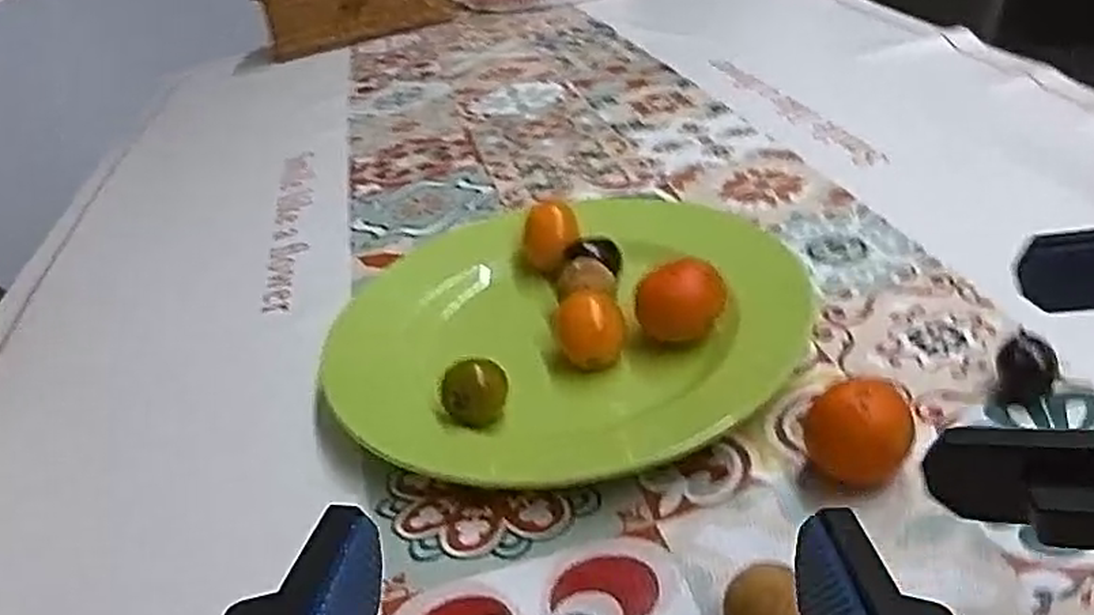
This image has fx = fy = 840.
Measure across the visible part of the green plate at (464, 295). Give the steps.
Actual size ≈ 21.5 cm
Edges: (320, 383), (814, 305)
Size in the image = sqrt((814 - 320)^2 + (383 - 305)^2) = 500 px
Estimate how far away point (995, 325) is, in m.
0.350
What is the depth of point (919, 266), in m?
0.401
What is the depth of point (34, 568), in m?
0.295
